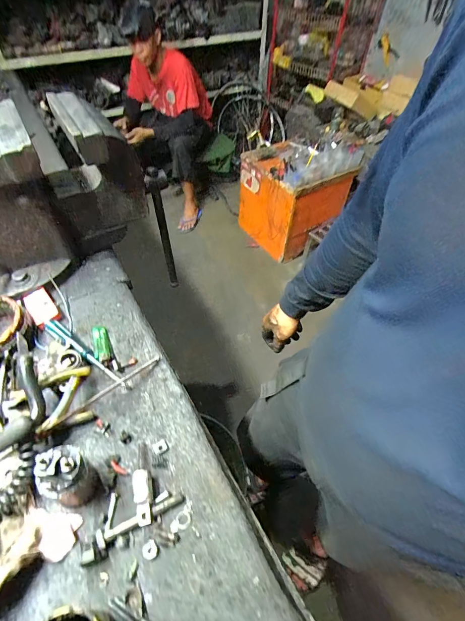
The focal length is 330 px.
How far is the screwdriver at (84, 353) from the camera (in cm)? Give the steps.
Edges: (47, 322), (120, 381)
Real size across the line of sight ~ 16.0 cm
Size in the image = sqrt((120 - 47)**2 + (381 - 322)**2) = 94 px
Distance = focal length * real size / size in the image = 330 * 16.0 / 94 = 56.2 cm
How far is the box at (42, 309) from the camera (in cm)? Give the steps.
Edges: (40, 287), (57, 320)
Real size across the line of sight ~ 7.0 cm
Size in the image = sqrt((57 - 40)**2 + (320 - 287)**2) = 37 px
Distance = focal length * real size / size in the image = 330 * 7.0 / 37 = 62.4 cm
